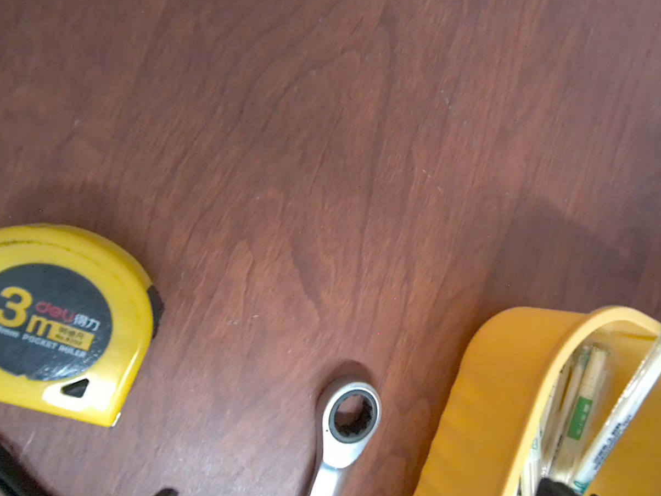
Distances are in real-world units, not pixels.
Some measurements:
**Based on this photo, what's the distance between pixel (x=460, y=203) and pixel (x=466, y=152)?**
2.6 cm.

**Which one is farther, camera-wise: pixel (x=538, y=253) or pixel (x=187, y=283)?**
Pixel (x=538, y=253).

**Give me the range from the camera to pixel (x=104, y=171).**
14.7 cm.

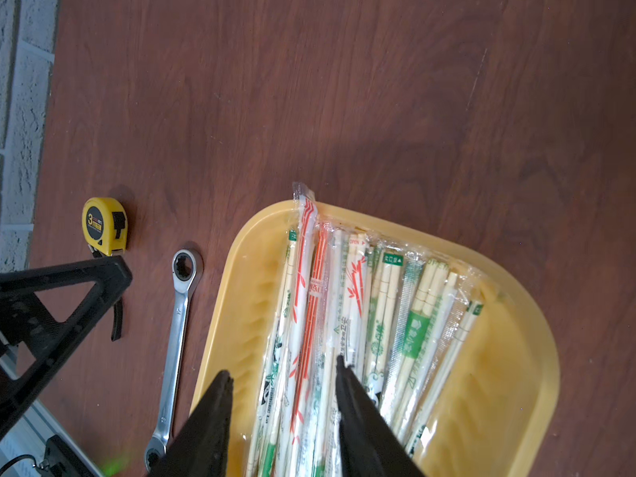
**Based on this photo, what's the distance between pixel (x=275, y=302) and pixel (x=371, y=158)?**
12.7 cm.

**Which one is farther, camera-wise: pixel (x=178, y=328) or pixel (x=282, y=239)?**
Pixel (x=178, y=328).

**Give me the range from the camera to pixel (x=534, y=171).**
17.0 cm.

